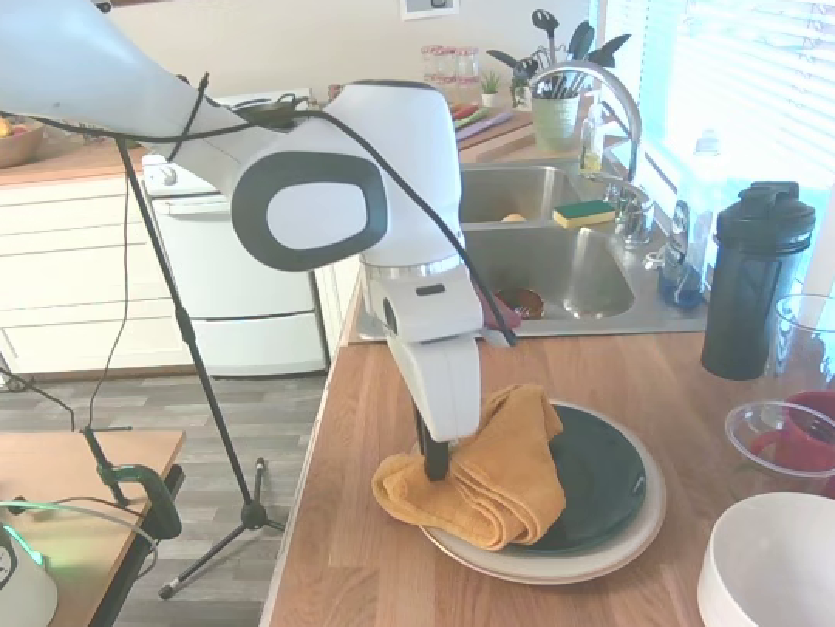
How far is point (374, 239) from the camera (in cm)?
43.1
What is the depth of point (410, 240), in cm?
44.7
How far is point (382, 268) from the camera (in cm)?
46.0
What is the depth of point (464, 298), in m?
0.437
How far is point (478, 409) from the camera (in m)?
0.441
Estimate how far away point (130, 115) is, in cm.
46.5
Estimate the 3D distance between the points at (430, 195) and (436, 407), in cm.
15.4
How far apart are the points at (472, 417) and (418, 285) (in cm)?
10.6
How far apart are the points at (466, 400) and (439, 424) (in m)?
0.027
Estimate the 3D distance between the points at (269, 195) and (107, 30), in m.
0.165
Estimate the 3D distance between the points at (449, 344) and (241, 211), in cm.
17.3
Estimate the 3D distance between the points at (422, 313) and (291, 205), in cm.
11.8
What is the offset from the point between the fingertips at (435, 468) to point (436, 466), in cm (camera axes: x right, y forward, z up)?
0.1, -1.0, 0.4
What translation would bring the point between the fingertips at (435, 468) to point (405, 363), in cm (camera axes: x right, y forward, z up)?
-3.1, -5.8, 10.4
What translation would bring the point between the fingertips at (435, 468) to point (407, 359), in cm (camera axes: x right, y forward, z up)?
-3.0, -6.9, 10.7
